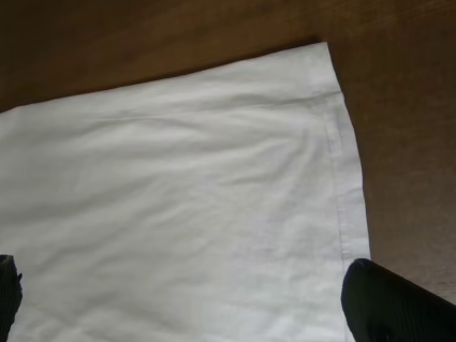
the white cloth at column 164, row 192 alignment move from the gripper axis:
0.6 inches to the left / 3.6 inches down
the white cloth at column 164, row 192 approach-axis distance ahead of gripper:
7.4 inches
